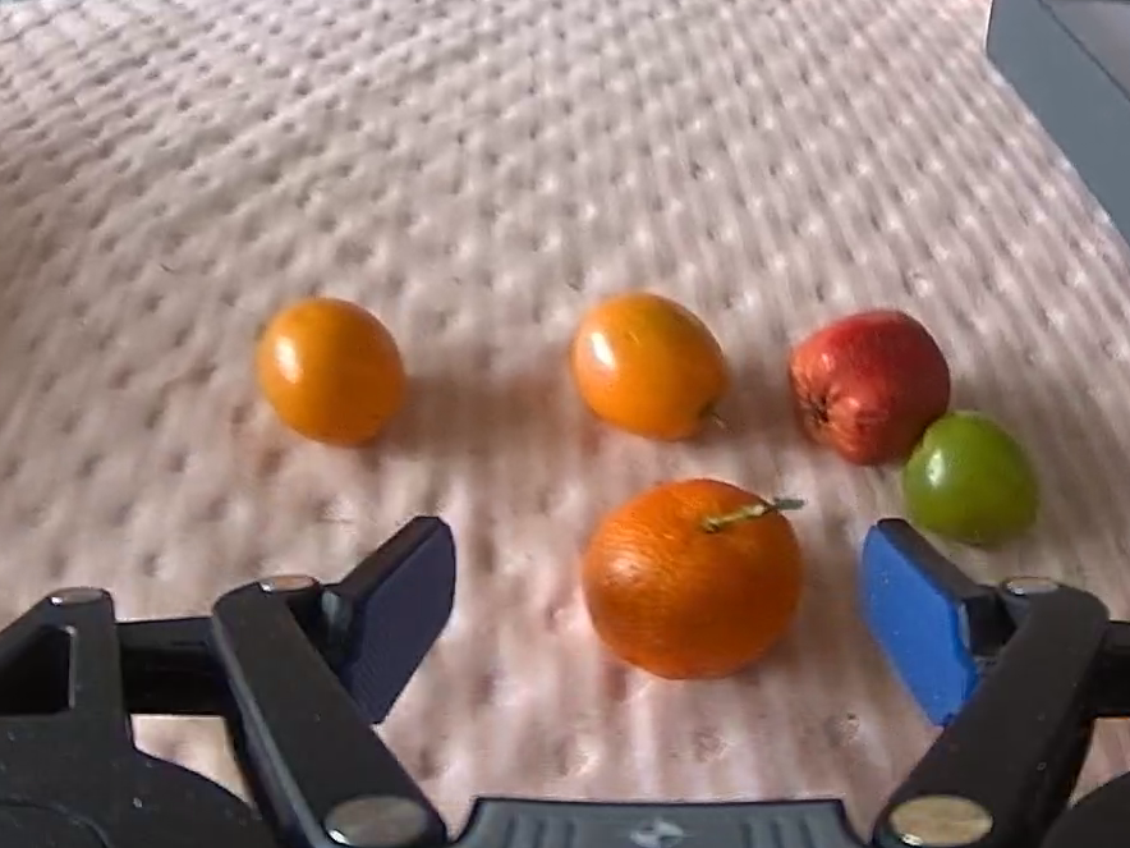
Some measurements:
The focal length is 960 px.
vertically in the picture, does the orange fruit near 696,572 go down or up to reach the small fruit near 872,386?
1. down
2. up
2
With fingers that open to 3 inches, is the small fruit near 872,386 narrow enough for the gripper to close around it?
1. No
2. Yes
2
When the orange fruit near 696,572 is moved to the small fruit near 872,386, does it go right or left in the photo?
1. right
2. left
1
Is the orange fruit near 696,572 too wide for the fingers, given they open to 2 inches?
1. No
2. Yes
1
